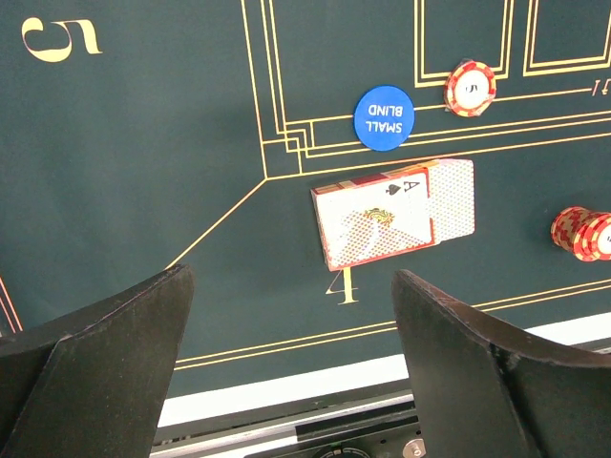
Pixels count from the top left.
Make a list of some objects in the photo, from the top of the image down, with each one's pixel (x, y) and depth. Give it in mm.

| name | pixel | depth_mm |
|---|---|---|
| red poker chip | [471, 88] | 288 |
| blue small blind button | [384, 117] | 288 |
| playing card box | [369, 218] | 293 |
| red poker chip | [598, 238] | 313 |

